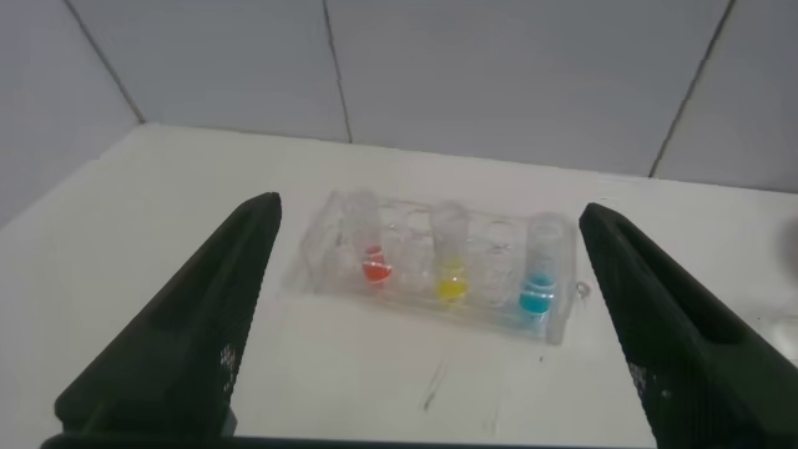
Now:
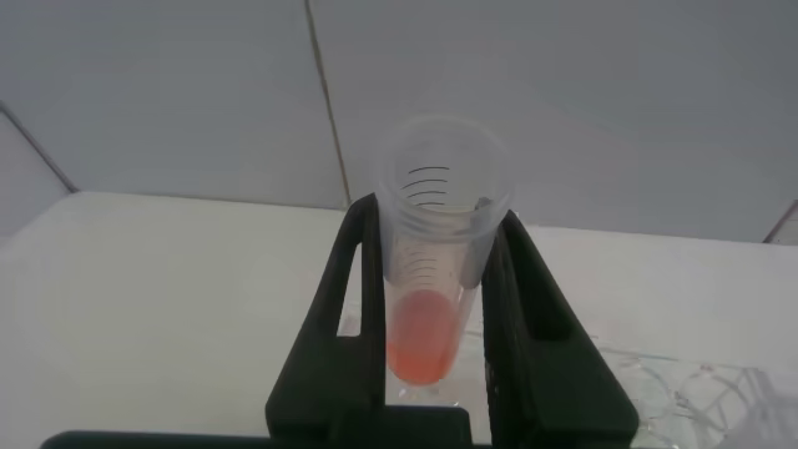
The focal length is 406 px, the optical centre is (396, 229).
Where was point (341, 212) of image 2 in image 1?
[341, 145]
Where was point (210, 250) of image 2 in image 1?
[243, 166]
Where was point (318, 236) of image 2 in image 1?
[322, 160]
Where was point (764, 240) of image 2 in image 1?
[649, 175]
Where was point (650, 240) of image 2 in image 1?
[566, 173]
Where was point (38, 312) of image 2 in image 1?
[125, 199]
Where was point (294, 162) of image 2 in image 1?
[308, 104]
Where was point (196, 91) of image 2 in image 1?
[239, 47]
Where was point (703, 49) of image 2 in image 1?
[582, 27]
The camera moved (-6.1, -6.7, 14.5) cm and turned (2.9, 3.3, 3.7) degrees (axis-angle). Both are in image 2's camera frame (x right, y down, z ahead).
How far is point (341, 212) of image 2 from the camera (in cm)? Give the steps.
In image 1: (341, 145)
Lens distortion: small
Without the rotation = (341, 145) rotated by (-2.9, -3.3, -3.7) degrees = (313, 170)
Parallax in y = 170 - 212 = -42 px
Pixels from centre = 170 - 229 = -59 px
Depth = (focal length * move down - pixels from centre * move ahead) / parallax = (406 * (-6.7) - (-59) * 14.5) / (-42) = (-2720.2 - (-855.5)) / (-42) = -1864.7 / (-42) = 44.4 cm
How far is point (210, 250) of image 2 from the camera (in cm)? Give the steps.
In image 1: (243, 166)
Lens distortion: small
Without the rotation = (243, 166) rotated by (-2.9, -3.3, -3.7) degrees = (214, 197)
Parallax in y = 197 - 250 = -53 px
Pixels from centre = 197 - 229 = -32 px
Depth = (focal length * move down - pixels from centre * move ahead) / parallax = (406 * (-6.7) - (-32) * 14.5) / (-53) = (-2720.2 - (-464)) / (-53) = -2256.2 / (-53) = 42.6 cm
